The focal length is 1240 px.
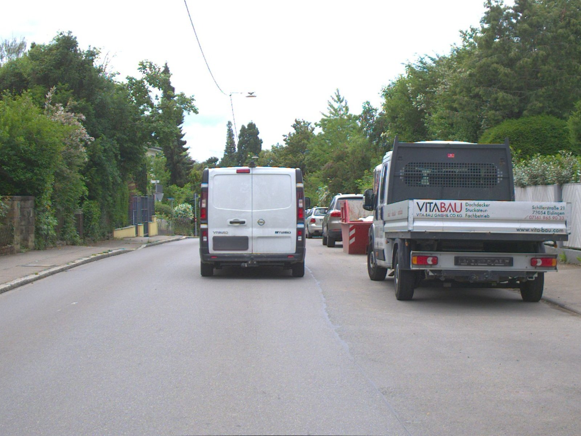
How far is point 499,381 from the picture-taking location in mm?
9849

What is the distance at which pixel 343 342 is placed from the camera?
1217 centimetres

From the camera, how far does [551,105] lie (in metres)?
32.5

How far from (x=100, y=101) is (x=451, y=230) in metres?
29.2

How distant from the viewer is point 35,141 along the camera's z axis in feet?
106

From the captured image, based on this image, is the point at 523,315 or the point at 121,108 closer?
the point at 523,315

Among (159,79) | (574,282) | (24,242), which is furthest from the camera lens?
(159,79)

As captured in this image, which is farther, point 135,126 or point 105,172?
point 135,126

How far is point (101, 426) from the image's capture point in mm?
7768

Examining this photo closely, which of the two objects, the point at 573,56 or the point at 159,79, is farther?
the point at 159,79

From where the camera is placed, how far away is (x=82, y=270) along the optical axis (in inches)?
947

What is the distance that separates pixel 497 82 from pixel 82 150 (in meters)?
12.2

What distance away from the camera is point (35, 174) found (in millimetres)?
32045

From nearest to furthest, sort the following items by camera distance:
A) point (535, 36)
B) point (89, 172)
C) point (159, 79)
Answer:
point (535, 36), point (89, 172), point (159, 79)

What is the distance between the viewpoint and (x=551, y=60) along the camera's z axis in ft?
109

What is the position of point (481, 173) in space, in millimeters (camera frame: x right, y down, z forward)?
(2959, -680, 19292)

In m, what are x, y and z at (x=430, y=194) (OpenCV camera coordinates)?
(2.16, -0.37, 19.26)

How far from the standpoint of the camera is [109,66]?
1817 inches

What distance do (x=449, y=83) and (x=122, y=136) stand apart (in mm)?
12964

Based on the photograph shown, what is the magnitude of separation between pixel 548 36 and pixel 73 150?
13.6 m

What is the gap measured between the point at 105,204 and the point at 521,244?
91.5 feet

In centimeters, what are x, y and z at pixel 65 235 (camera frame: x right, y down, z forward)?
(-652, 51, 3597)

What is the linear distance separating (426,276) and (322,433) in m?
9.68
